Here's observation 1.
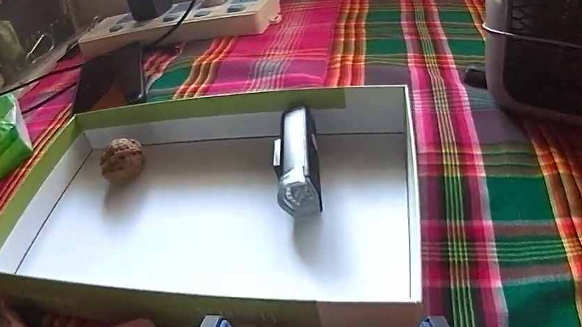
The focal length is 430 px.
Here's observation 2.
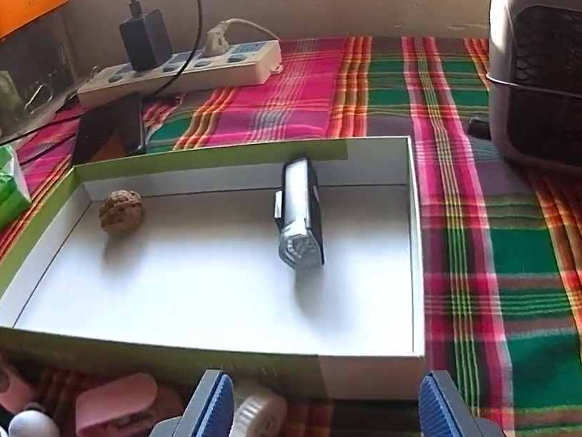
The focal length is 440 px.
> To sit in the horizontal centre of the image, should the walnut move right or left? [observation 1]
right
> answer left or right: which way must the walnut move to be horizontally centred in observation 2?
right
